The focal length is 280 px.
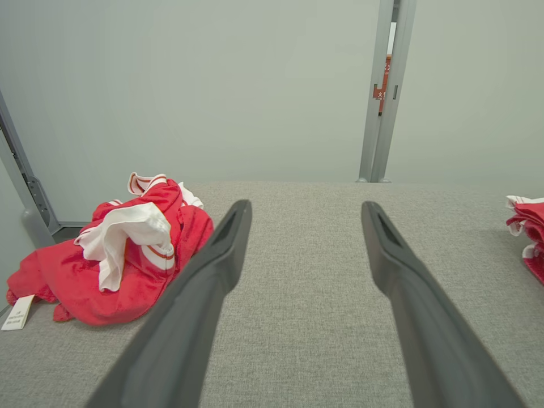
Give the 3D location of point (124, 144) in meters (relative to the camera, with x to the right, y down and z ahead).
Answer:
(-0.402, -0.165, 0.787)

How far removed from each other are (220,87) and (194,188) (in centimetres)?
34.0

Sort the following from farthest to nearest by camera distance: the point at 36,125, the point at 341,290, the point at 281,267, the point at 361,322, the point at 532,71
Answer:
the point at 36,125
the point at 532,71
the point at 281,267
the point at 341,290
the point at 361,322

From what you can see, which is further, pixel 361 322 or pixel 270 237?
pixel 270 237

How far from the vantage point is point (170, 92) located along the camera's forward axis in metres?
0.710

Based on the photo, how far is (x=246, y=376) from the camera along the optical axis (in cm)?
20.7

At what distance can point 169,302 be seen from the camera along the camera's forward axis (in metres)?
0.067

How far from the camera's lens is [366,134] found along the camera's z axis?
2.369ft

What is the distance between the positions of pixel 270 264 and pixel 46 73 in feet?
2.620

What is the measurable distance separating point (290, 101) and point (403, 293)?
690mm

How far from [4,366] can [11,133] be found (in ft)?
2.693

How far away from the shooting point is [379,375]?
19.8 centimetres

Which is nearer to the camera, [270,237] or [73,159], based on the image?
[270,237]

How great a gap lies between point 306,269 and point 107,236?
0.610 ft

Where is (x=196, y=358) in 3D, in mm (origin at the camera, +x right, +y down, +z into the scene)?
(-17, 35, 65)

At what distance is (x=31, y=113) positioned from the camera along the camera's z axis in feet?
2.500

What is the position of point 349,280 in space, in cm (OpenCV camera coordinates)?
(7.8, 7.7, 27.2)

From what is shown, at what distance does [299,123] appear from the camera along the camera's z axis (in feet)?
2.366

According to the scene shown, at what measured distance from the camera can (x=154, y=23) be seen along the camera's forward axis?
25.00 inches

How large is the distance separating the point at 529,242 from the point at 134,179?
53.2cm

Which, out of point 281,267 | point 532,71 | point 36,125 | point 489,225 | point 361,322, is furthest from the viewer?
point 36,125

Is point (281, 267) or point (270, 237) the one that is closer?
point (281, 267)

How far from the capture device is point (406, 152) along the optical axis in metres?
0.735
